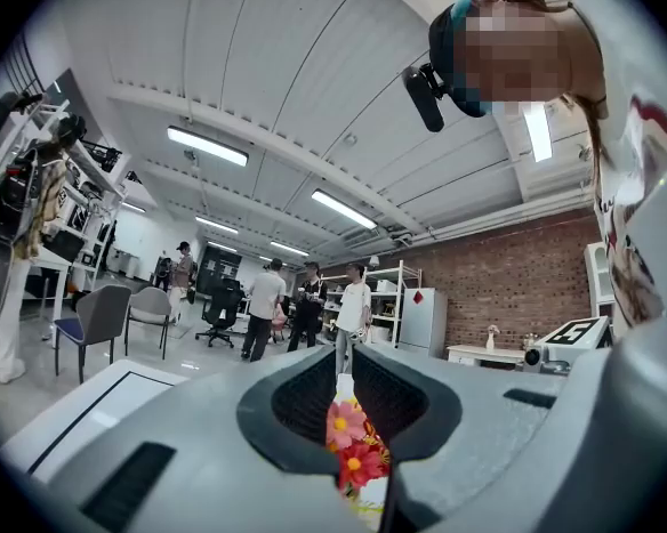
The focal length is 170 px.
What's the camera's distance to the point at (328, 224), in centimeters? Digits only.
414.8

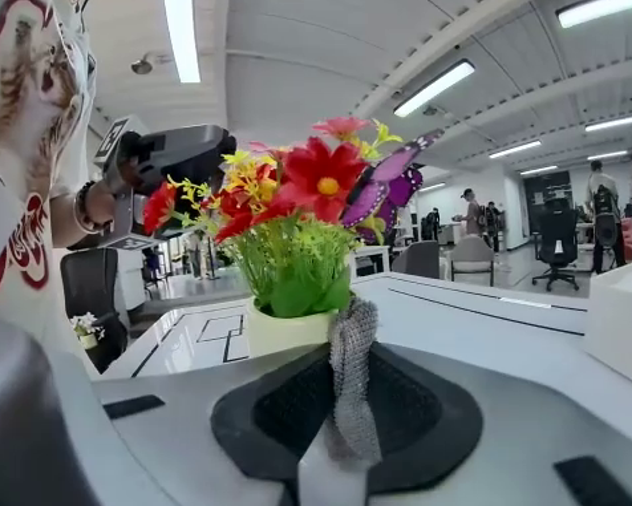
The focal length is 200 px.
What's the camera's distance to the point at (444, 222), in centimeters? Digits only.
447.7

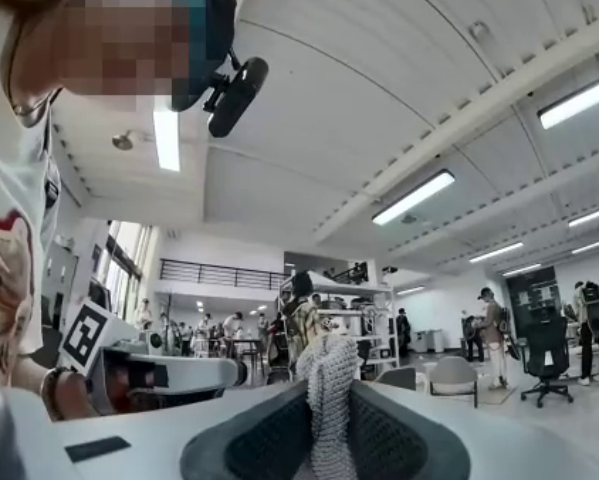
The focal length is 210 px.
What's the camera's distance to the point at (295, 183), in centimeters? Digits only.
285.4

